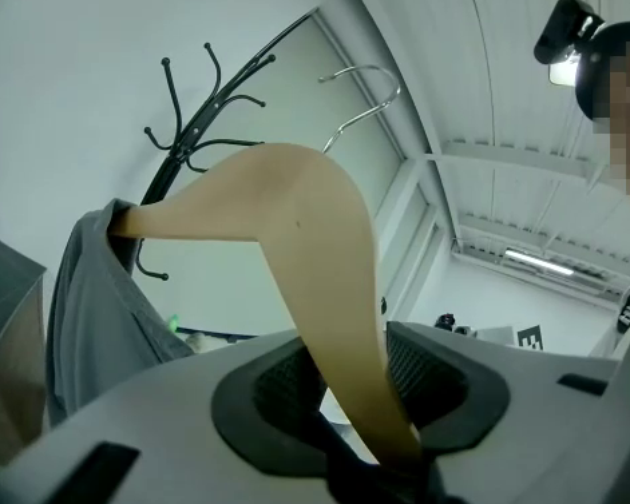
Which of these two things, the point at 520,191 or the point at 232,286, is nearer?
the point at 232,286

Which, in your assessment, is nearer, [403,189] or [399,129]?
[399,129]

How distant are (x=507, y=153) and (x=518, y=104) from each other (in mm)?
527

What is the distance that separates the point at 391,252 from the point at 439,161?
3.908 ft

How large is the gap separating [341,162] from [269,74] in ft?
2.523

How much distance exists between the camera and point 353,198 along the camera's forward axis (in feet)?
0.253

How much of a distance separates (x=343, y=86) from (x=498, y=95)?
1.202m

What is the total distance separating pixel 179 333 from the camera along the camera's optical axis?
3.828 ft

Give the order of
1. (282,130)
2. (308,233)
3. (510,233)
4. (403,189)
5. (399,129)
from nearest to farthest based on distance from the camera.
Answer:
(308,233) < (282,130) < (399,129) < (403,189) < (510,233)

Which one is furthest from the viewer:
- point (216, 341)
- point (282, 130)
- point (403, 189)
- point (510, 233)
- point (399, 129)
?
point (510, 233)

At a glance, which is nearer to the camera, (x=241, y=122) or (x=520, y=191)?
(x=241, y=122)

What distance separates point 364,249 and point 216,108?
2.164ft

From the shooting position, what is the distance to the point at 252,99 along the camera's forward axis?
598 millimetres

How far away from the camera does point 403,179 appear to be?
71.37 inches

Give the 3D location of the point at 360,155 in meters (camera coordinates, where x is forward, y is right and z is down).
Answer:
(1.494, 0.351, -0.785)

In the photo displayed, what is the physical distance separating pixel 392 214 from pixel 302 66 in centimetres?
142.3

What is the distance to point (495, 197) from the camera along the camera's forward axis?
1901mm

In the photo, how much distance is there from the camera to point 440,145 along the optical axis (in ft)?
5.036

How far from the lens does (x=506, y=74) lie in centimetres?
65.7

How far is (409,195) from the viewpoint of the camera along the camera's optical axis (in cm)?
188.1

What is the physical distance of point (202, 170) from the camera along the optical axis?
2.023ft

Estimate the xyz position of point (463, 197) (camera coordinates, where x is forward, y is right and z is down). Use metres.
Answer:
(2.332, 2.116, -0.772)

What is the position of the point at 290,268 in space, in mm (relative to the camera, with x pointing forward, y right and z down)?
(83, -10, 7)
